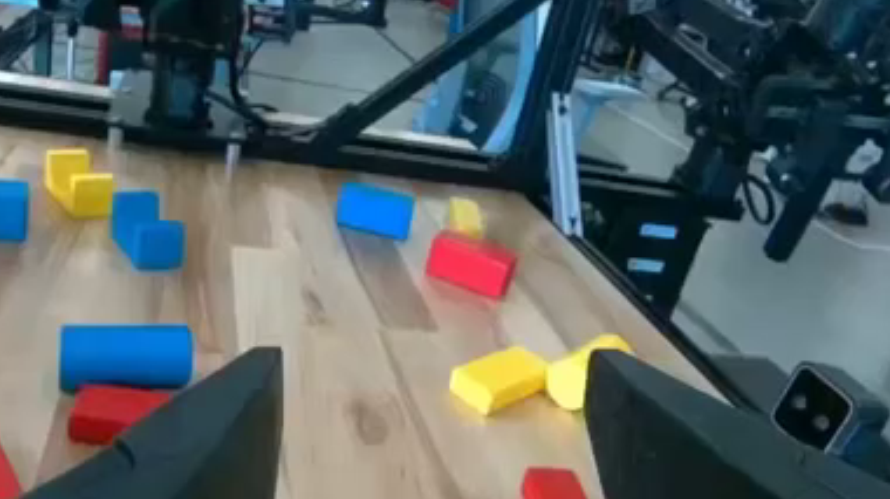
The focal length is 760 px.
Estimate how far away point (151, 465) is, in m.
0.07
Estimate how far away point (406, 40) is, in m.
2.94
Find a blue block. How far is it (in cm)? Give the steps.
Location: (378, 209)
Endpoints: (337, 201), (410, 218)
Apparent size = sqrt((410 - 337)^2 + (218 - 201)^2) = 75 px
Physical size ≈ 6.3 cm
Distance = focal length * physical size / apparent size = 760 * 6.3 / 75 = 63.8 cm
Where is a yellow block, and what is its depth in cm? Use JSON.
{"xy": [502, 378], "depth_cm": 43.7}
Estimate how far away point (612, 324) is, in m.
0.57
